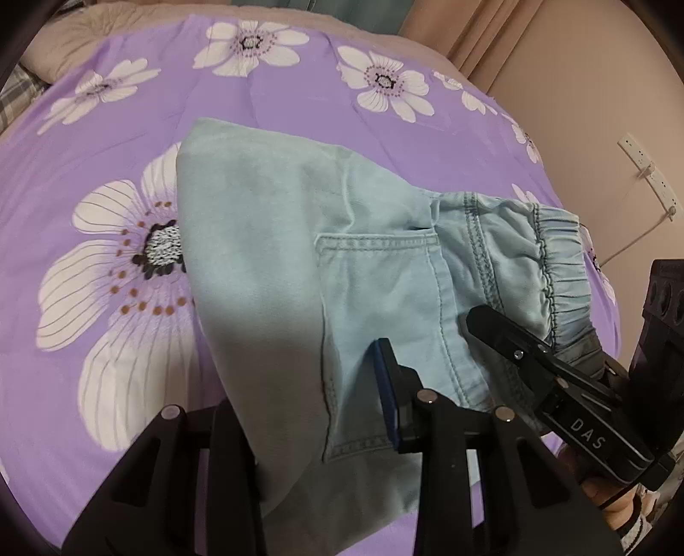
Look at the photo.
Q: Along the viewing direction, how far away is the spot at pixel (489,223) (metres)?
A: That's 0.142 m.
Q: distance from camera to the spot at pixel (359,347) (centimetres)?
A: 12.0 cm.
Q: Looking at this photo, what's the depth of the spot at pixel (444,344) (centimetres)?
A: That's 14.0 cm.
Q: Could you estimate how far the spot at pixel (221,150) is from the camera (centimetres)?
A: The spot at pixel (221,150) sits about 9.3 cm away.
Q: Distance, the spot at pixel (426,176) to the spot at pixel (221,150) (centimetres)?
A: roughly 25.6 cm
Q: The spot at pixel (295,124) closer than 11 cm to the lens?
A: No
